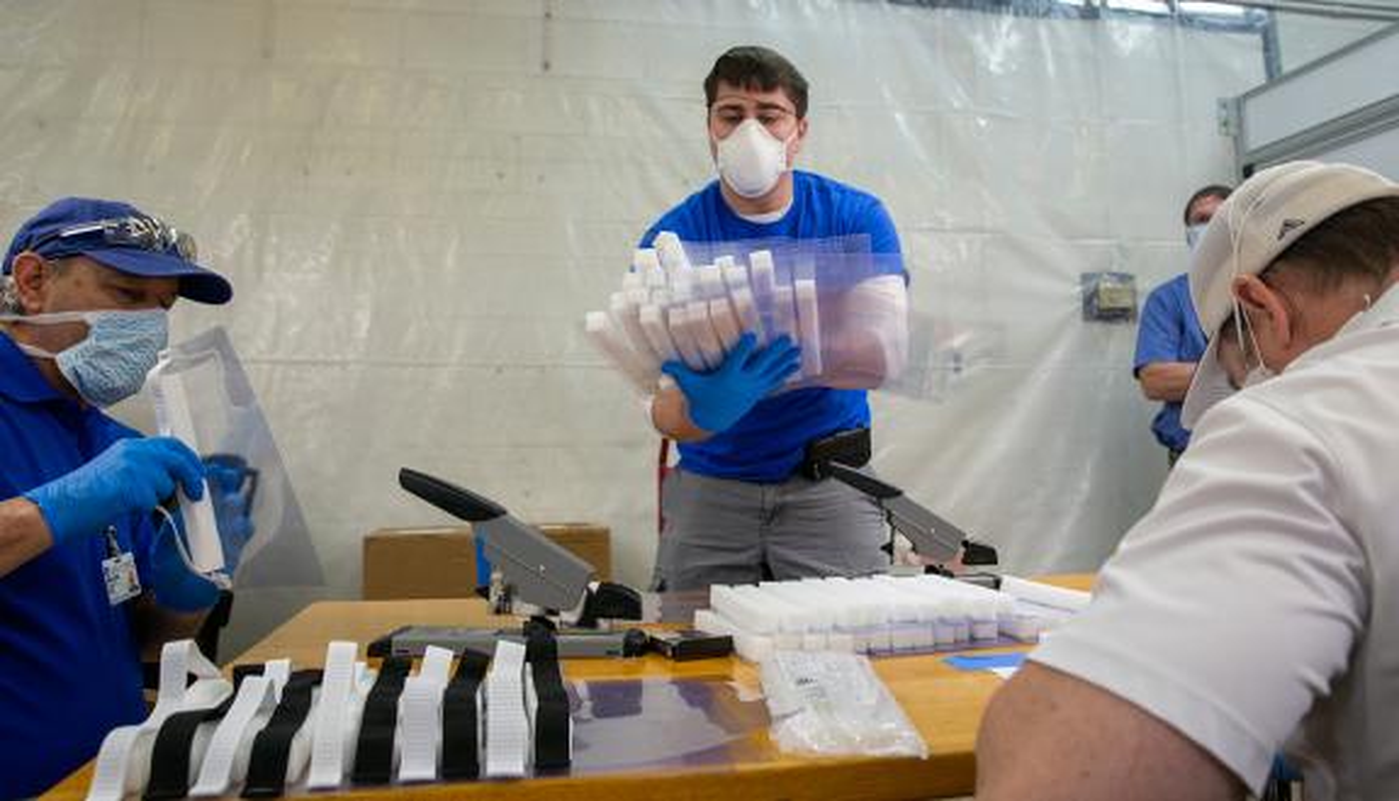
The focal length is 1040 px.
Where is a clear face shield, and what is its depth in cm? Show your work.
Position in the image: (232, 468)
Edges: (186, 342), (276, 585)
Size in the image = √((276 - 186)² + (585 - 342)²) = 259 px
True size ≈ 31.2 cm
Depth = focal length · true size / size in the image = 1040 · 31.2 / 259 = 125.3 cm
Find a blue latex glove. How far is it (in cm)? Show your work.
Position in the image: (118, 485)
Edges: (45, 514), (195, 456)
Size in the image = √((195 - 45)² + (514 - 456)²) = 161 px
True size ≈ 17.3 cm
Depth = focal length · true size / size in the image = 1040 · 17.3 / 161 = 111.8 cm
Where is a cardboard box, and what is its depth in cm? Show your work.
Position in the image: (458, 558)
Edges: (366, 568), (609, 544)
Size in the image = √((609 - 366)² + (568 - 544)²) = 244 px
True size ≈ 51.5 cm
Depth = focal length · true size / size in the image = 1040 · 51.5 / 244 = 219.5 cm
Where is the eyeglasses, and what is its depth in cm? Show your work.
Position in the image: (122, 237)
Edges: (40, 237), (193, 237)
Size in the image = 193 - 40 = 153 px
True size ≈ 19.2 cm
Depth = focal length · true size / size in the image = 1040 · 19.2 / 153 = 130.5 cm
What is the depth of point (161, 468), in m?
1.14
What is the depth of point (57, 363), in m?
1.23
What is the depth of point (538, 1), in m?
2.49
